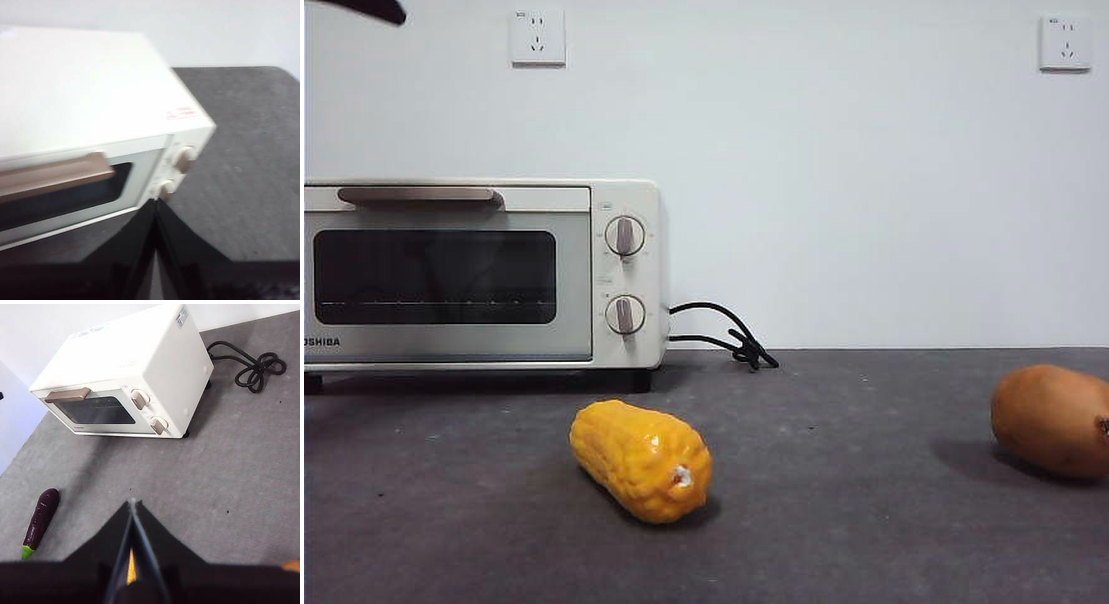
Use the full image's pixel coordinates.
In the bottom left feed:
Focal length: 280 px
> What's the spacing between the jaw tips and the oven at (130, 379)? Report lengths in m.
About 0.359m
